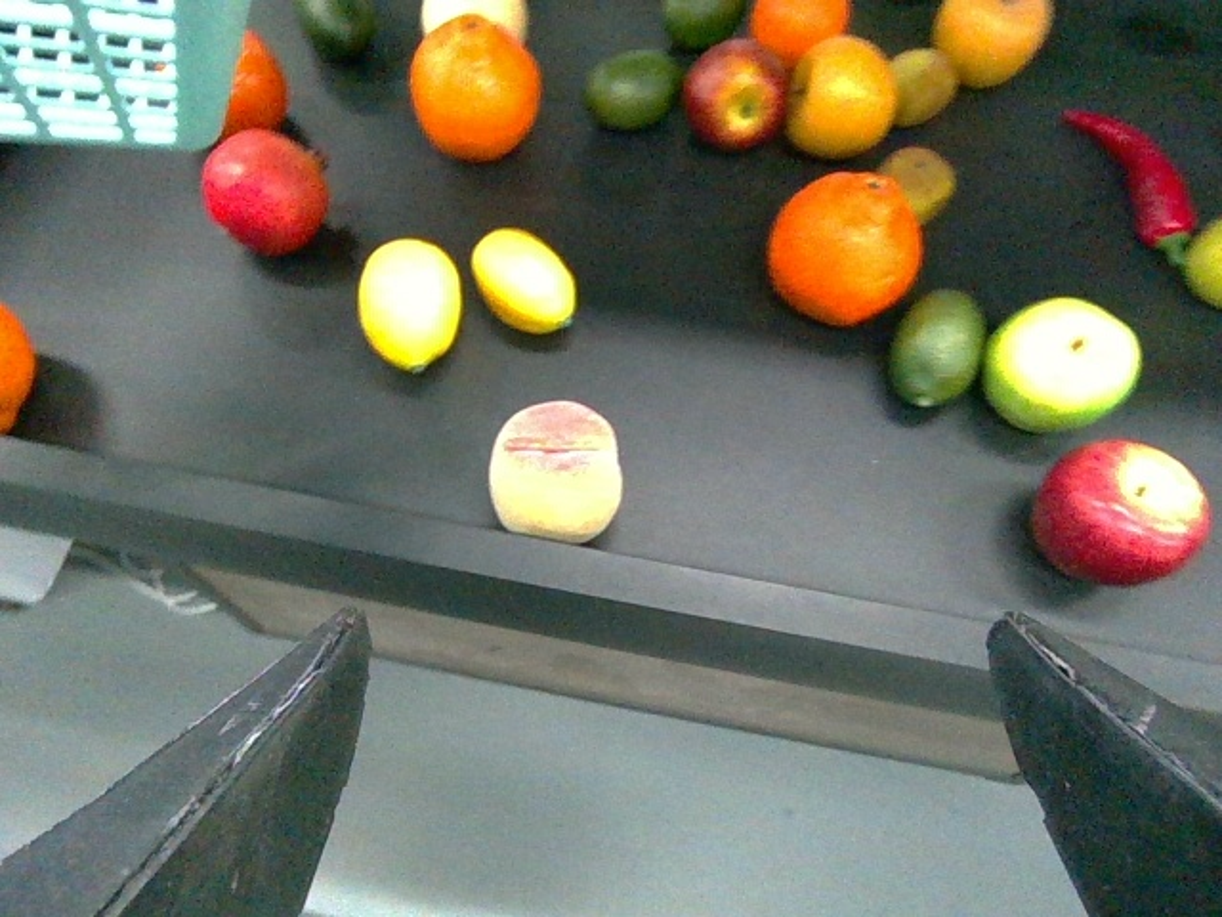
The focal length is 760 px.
(1) Tell me how wide the orange near [846, 249] is.
a) 20.9 centimetres
b) 9.7 centimetres
Solution: b
(2) Before the grasp: does the lemon near [409, 295] fit within a 10 centimetres grip aperture?
a) Yes
b) No
Solution: a
